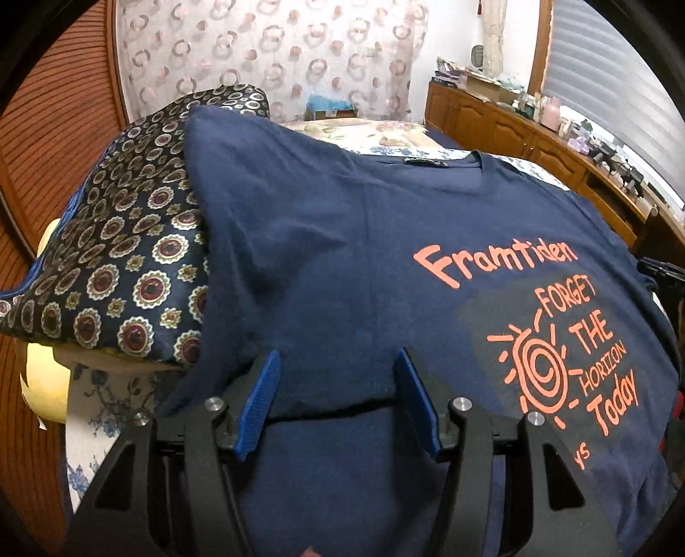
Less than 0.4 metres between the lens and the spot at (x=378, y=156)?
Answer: Yes
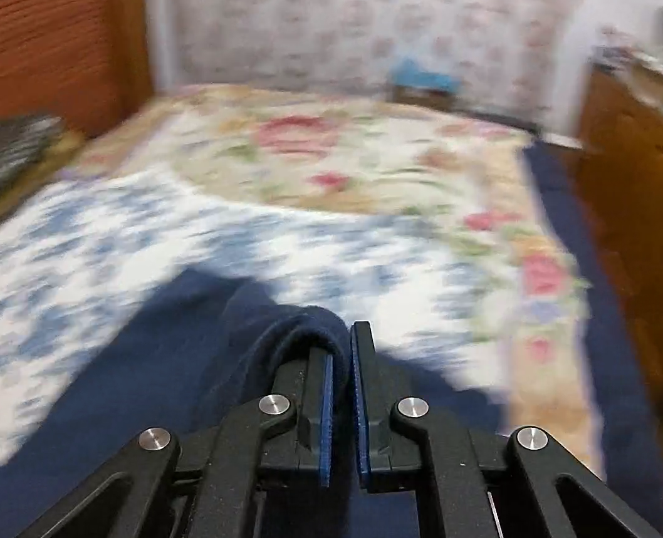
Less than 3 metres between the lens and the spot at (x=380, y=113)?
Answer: Yes
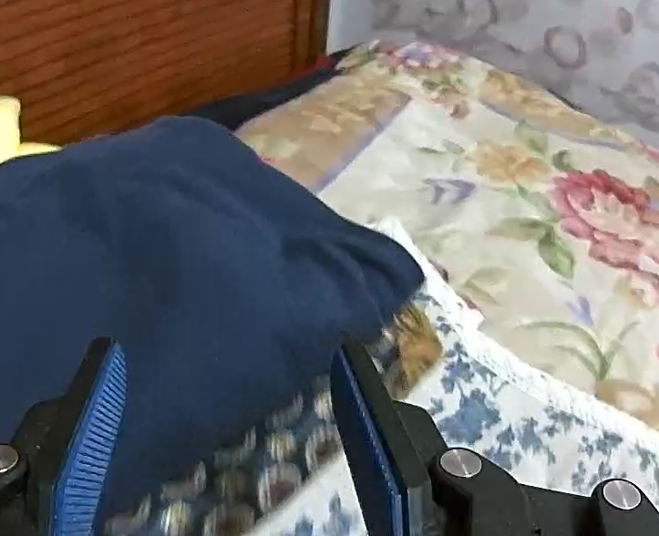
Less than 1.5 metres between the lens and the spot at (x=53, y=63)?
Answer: Yes
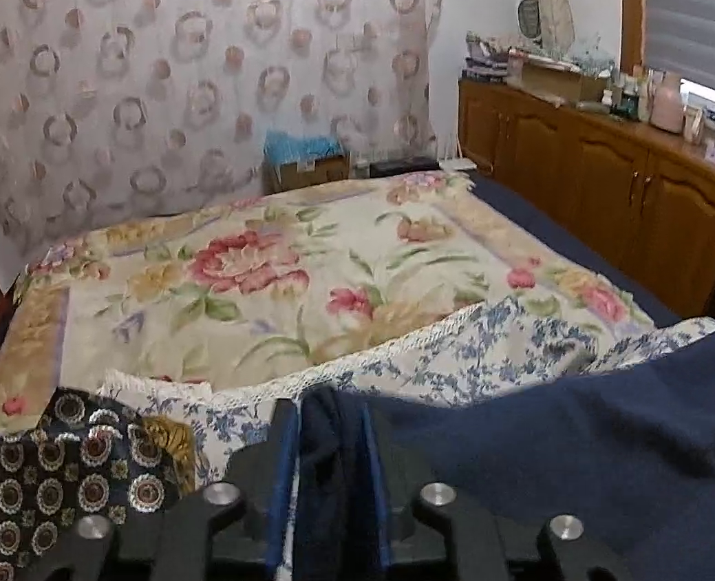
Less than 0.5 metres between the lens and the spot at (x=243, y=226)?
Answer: No
